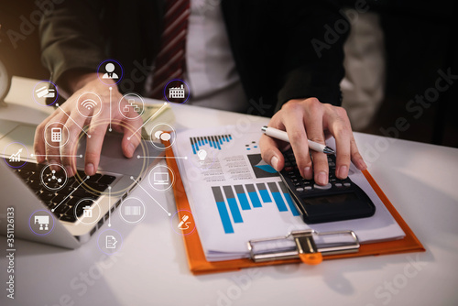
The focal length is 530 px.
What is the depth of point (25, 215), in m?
0.51
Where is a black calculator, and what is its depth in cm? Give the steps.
Location: (325, 195)
Edge pixels: (279, 173), (373, 214)
Span in the image = sqrt((373 - 279)**2 + (214 - 173)**2) = 103 px
Physical span ~ 11.1 cm
Depth = focal length * physical span / span in the image = 530 * 11.1 / 103 = 57.1 cm
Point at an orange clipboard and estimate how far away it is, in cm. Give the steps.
Location: (239, 264)
Edge pixels: (184, 236), (419, 240)
Span in the image = sqrt((419 - 184)**2 + (240 - 236)**2) = 235 px
Physical span ~ 23.9 cm
Depth = focal length * physical span / span in the image = 530 * 23.9 / 235 = 53.9 cm
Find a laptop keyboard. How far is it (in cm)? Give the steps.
Location: (63, 193)
Edge pixels: (14, 170), (99, 196)
Span in the image = sqrt((99 - 14)**2 + (196 - 170)**2) = 89 px
Physical span ~ 9.6 cm
Depth = focal length * physical span / span in the image = 530 * 9.6 / 89 = 57.2 cm
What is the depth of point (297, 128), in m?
0.65
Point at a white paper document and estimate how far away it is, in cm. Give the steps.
Location: (252, 194)
Edge pixels: (180, 170), (402, 236)
Span in the image = sqrt((402 - 180)**2 + (236 - 170)**2) = 232 px
Physical span ~ 25.9 cm
Depth = focal length * physical span / span in the image = 530 * 25.9 / 232 = 59.2 cm
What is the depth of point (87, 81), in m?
0.74
